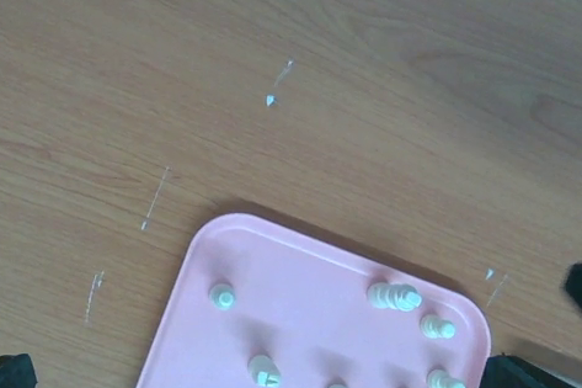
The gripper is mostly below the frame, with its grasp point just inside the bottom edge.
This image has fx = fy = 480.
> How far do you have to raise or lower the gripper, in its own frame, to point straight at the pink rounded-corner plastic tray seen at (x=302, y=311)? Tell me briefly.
Shift 5.0 inches down.
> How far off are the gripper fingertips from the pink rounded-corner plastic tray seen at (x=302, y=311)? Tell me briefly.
It's 9.3 inches.
